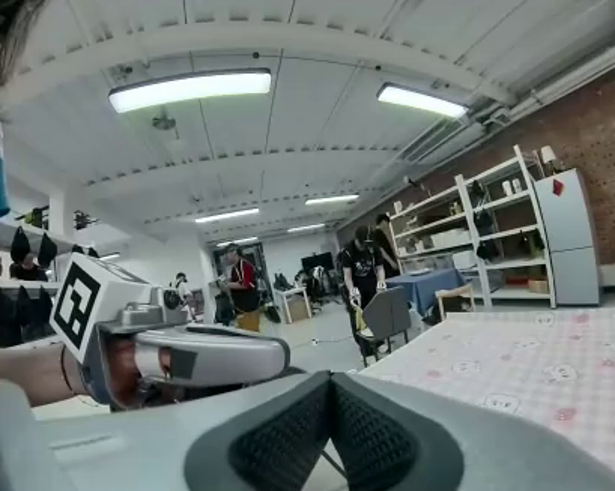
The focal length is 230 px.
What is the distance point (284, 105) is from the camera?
2.256 m

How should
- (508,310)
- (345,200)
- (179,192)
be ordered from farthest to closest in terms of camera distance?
(345,200) → (179,192) → (508,310)

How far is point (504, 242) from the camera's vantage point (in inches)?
102.88

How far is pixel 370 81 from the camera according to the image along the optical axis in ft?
6.665

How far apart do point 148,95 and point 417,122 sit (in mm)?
3166

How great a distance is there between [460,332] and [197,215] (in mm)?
5102

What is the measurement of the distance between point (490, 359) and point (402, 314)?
1.339 meters

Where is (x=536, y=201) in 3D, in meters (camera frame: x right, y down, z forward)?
(2.523, -0.547, 1.807)

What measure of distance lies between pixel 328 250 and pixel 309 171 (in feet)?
6.664

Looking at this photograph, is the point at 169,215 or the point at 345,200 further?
the point at 345,200

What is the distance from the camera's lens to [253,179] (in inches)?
150.75

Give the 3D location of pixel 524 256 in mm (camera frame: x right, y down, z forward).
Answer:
(2855, 91, 2243)

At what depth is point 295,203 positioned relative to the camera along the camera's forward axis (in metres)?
5.082

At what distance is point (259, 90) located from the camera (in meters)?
1.559

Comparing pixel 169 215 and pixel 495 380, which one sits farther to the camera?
pixel 169 215

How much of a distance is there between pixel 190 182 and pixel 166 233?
6.892 feet

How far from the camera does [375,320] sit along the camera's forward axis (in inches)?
65.98

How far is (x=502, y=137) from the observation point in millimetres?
2474

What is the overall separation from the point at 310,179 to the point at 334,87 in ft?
7.551

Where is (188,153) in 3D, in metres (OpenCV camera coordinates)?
(-1.521, -1.174, 2.689)

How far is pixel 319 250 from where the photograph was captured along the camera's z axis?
5.320m

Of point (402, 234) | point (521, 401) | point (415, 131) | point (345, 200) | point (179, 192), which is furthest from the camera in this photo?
point (345, 200)
